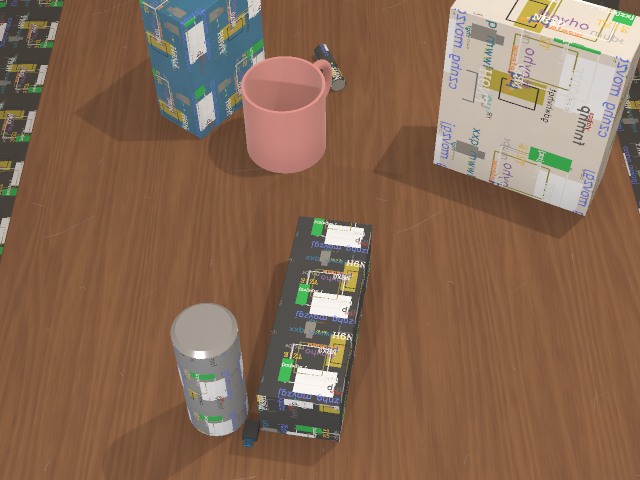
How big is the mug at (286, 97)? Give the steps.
Physical size ≈ 12.3 cm
Endpoints: (286, 56), (286, 172)
Apparent size = 172 - 56 = 116 px
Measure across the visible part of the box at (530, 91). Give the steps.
Physical size ≈ 17.4 cm
Endpoints: (444, 65), (620, 118)
Apparent size = √((620 - 444)² + (118 - 65)²) = 184 px
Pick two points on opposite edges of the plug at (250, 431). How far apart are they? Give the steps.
Physical size ≈ 2.4 cm
Endpoints: (247, 446), (253, 420)
Apparent size = √((253 - 247)² + (446 - 420)²) = 27 px
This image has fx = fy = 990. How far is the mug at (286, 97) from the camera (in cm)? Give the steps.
Depth = focal length × physical size / apparent size = 990 × 12.3 / 116 = 105.0 cm
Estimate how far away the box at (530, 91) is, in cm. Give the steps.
Depth = focal length × physical size / apparent size = 990 × 17.4 / 184 = 93.6 cm
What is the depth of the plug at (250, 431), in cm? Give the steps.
Depth = focal length × physical size / apparent size = 990 × 2.4 / 27 = 88.0 cm
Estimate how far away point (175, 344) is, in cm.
77.7
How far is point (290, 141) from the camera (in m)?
1.032
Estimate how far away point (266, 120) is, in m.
1.013
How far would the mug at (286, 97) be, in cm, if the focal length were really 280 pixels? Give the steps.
Depth = focal length × physical size / apparent size = 280 × 12.3 / 116 = 29.7 cm
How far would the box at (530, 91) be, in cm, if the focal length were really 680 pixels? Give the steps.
Depth = focal length × physical size / apparent size = 680 × 17.4 / 184 = 64.3 cm
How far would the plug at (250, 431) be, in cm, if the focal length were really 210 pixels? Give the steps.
Depth = focal length × physical size / apparent size = 210 × 2.4 / 27 = 18.7 cm
